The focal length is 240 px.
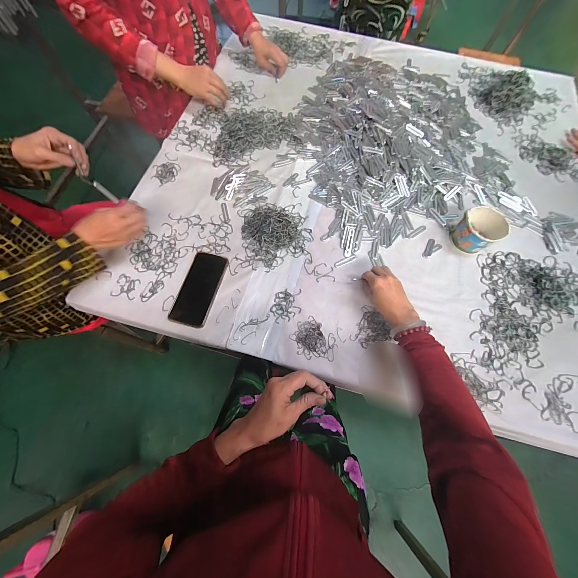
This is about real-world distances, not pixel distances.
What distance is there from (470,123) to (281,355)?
0.894m

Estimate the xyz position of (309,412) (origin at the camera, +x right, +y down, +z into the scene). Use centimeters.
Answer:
(6.0, 35.3, 70.0)

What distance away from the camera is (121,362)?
1.246 m

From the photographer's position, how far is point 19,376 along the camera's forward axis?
1.247m

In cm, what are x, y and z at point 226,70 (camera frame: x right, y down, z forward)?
(-21.5, -74.6, 83.3)

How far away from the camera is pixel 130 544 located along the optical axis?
0.241m

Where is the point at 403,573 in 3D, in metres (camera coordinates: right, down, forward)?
(0.466, 1.161, 0.995)

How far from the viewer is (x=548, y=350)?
51.9 cm

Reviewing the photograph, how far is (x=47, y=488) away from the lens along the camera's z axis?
1.064 m

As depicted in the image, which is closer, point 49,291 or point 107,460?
point 49,291

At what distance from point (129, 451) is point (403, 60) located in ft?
6.433

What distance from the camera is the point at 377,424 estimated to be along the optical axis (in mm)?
1190

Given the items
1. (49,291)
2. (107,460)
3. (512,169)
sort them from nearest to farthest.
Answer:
(49,291)
(512,169)
(107,460)

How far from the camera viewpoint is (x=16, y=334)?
54.9 centimetres

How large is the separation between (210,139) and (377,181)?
0.491 metres

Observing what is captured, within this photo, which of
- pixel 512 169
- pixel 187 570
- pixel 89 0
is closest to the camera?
pixel 187 570

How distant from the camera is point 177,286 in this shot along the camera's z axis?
0.543 m

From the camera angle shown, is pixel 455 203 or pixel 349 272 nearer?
pixel 349 272

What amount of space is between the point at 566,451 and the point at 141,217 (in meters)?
0.957

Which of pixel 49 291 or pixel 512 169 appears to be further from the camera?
pixel 512 169

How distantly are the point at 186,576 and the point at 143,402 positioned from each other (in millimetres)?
1198

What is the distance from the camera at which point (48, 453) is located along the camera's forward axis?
113.3 centimetres

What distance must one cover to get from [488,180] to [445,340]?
493 millimetres
